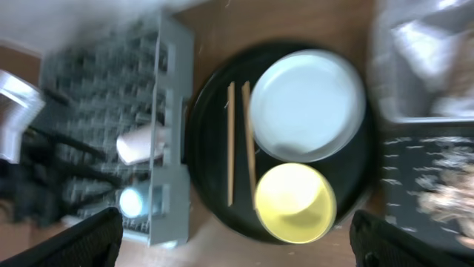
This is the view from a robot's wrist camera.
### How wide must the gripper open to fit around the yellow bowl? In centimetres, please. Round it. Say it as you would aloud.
Twelve centimetres

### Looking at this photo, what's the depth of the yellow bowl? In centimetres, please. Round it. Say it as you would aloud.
Forty-one centimetres

